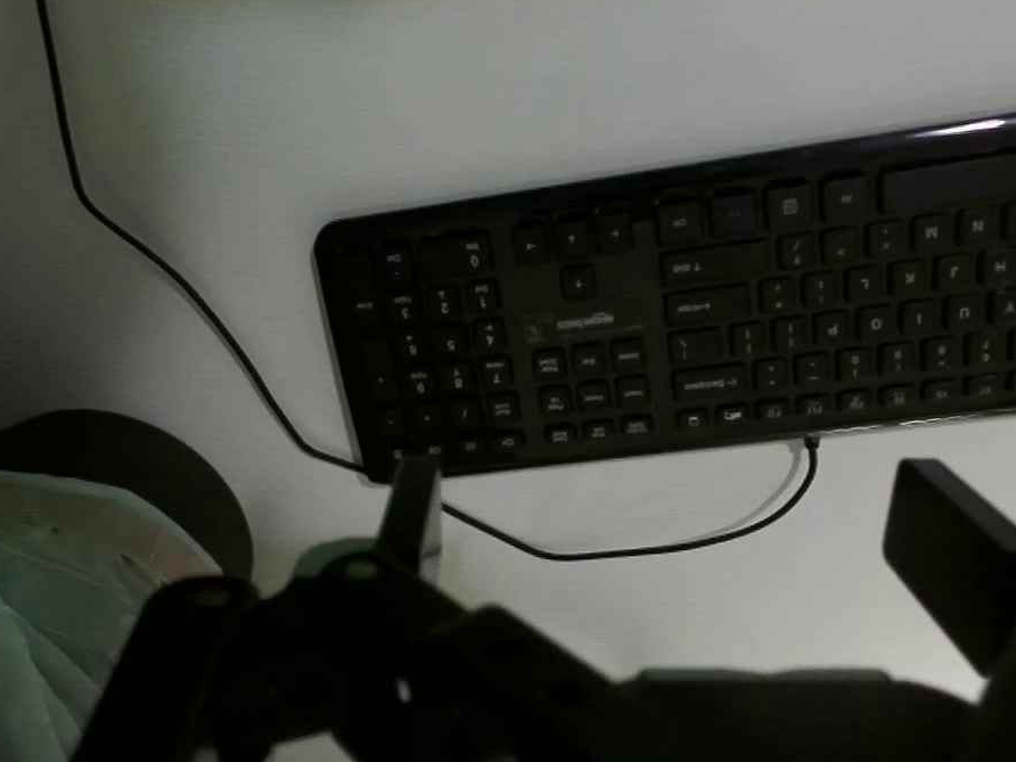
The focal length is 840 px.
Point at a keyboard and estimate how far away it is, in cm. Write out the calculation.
Position in the image: (958, 269)
Edges: (766, 153), (809, 431)
Size in pixels = √((809 - 766)² + (431 - 153)²) = 281 px
Actual size ≈ 13.2 cm
Depth = focal length × actual size / size in pixels = 840 × 13.2 / 281 = 39.5 cm
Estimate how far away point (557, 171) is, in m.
0.381
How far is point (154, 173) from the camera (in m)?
0.398
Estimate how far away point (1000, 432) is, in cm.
41.7
